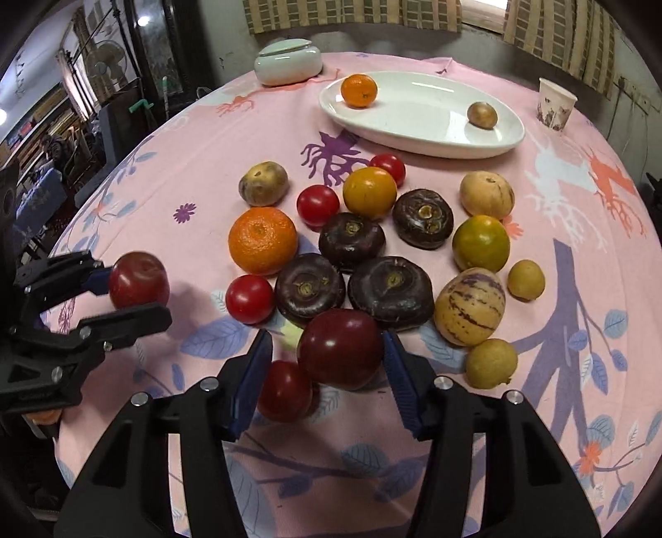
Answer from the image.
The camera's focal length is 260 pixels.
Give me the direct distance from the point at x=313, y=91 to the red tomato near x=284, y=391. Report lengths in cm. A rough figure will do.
41
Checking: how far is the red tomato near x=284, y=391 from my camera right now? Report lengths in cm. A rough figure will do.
11
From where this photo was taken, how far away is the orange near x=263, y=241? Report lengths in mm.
149
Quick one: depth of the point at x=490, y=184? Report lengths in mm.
153
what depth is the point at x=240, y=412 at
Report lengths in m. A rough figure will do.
0.07
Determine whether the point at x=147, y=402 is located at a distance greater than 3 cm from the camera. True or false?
true
